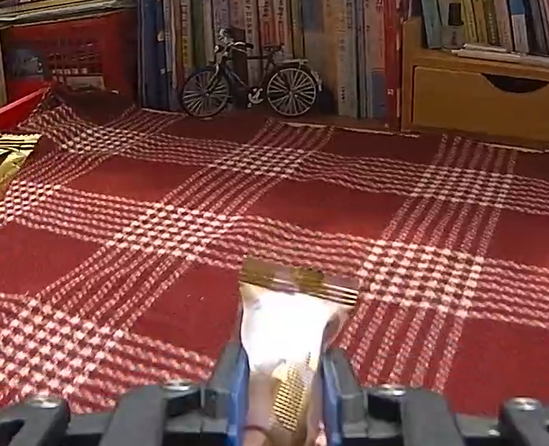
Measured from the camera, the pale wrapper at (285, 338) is 6in away.
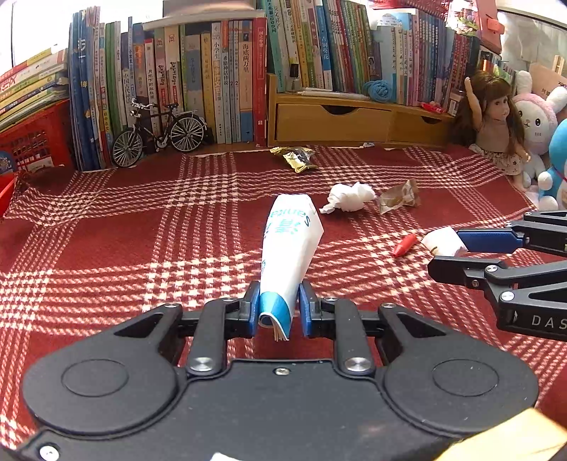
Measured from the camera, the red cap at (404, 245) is 9in away.
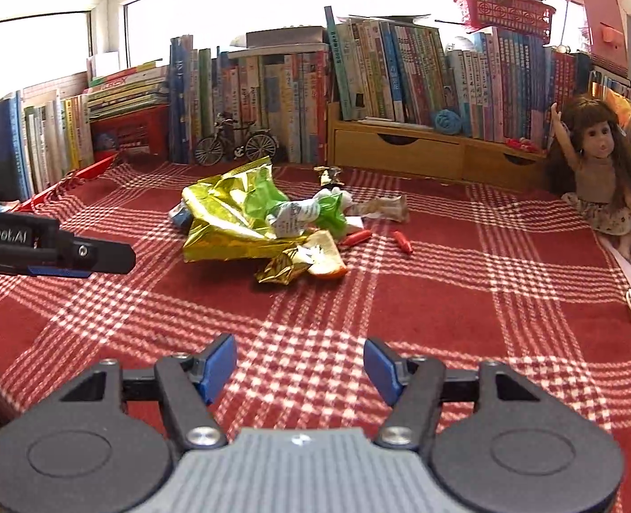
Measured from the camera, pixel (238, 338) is 10in away.
